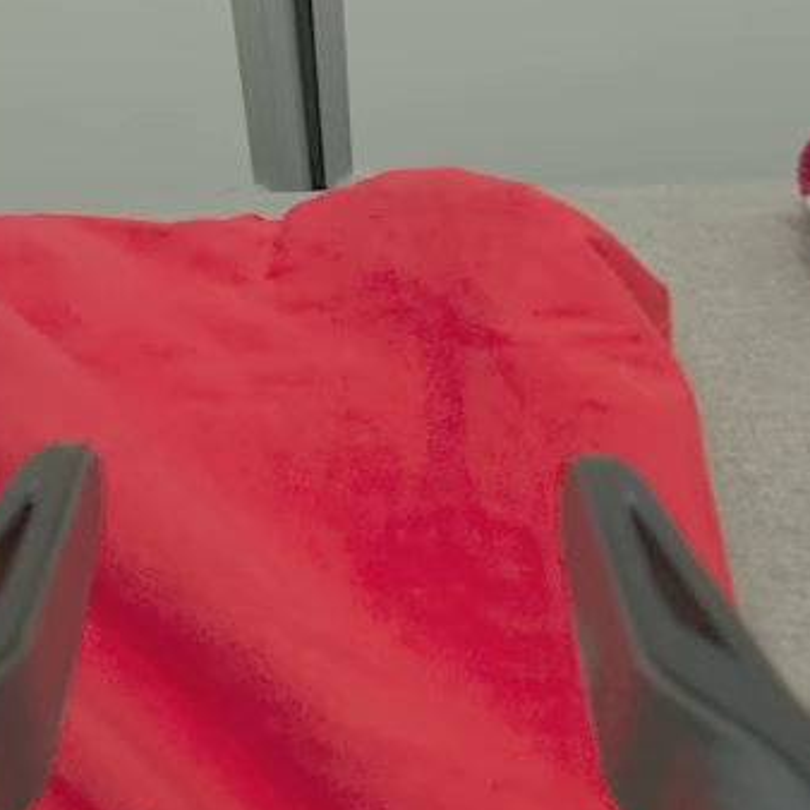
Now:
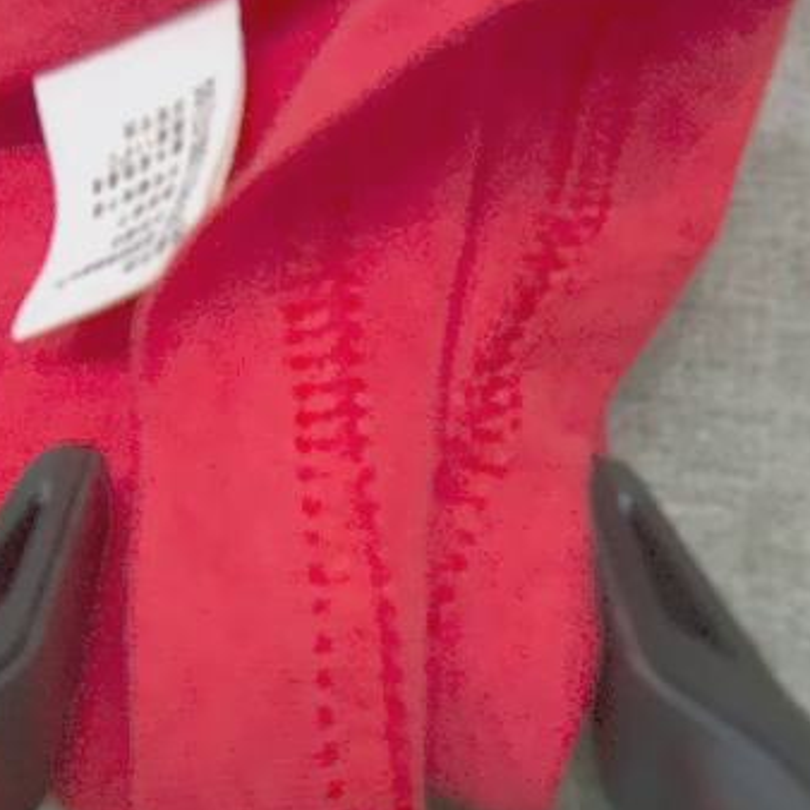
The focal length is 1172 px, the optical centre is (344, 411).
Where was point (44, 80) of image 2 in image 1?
hidden
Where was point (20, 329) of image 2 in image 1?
hidden
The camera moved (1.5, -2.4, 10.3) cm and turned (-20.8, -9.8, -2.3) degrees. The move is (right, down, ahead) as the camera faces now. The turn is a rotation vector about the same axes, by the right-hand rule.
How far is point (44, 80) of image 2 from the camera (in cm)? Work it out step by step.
Match in image 1: hidden, so can't triangulate
Depth by eye ≈ 12.9 cm
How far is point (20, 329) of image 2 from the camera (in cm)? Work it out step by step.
Match in image 1: hidden, so can't triangulate
Depth by eye ≈ 11.8 cm
